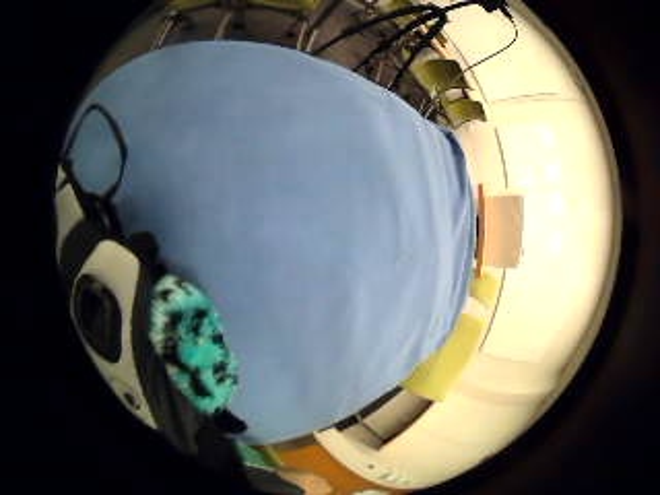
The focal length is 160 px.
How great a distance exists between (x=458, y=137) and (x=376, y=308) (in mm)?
2851

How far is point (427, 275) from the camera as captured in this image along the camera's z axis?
7.39 inches

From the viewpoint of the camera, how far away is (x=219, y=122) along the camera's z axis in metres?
0.060

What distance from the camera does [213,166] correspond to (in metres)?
0.063

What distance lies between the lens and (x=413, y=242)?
16.1 cm

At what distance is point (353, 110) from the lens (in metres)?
0.109

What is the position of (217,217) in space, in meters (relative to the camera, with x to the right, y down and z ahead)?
(-0.061, -0.011, 0.068)

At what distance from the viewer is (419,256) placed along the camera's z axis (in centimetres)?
17.1

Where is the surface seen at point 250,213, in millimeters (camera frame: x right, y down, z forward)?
(-46, -13, 77)

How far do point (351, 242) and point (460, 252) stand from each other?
0.993ft

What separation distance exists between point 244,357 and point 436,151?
33.2 centimetres

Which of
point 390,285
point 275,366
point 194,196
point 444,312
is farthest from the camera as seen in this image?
point 444,312

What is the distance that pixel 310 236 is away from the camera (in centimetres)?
9.7

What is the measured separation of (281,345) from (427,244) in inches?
7.54

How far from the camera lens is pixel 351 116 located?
0.355 feet

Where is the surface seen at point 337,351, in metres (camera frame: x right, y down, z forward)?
(0.002, 0.097, 0.114)

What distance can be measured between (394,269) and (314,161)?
0.393 feet

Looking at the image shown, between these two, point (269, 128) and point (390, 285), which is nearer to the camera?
point (269, 128)

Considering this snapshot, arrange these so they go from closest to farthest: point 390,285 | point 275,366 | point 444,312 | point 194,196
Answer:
point 194,196 → point 275,366 → point 390,285 → point 444,312

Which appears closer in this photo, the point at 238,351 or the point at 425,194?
the point at 238,351

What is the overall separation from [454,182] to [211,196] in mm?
355

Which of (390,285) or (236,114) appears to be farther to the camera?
(390,285)

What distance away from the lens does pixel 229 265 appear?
2.86 inches
